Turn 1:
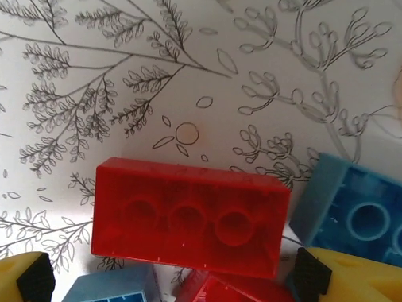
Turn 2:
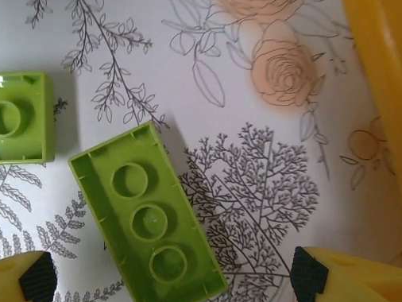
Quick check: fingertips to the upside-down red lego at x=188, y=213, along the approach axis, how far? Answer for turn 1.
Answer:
around 0.017 meters
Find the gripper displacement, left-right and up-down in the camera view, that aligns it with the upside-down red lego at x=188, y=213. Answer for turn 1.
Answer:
right: 0.005 meters and up: 0.006 meters
